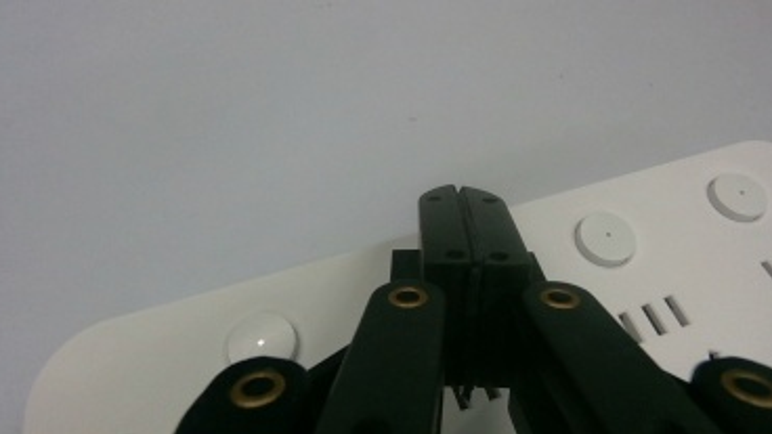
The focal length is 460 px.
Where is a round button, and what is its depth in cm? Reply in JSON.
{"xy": [603, 235], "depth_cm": 11.4}
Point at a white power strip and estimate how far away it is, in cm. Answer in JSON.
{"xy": [714, 244], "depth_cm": 11.7}
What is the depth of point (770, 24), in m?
0.215
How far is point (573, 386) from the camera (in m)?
0.057
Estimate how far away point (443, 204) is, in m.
0.099
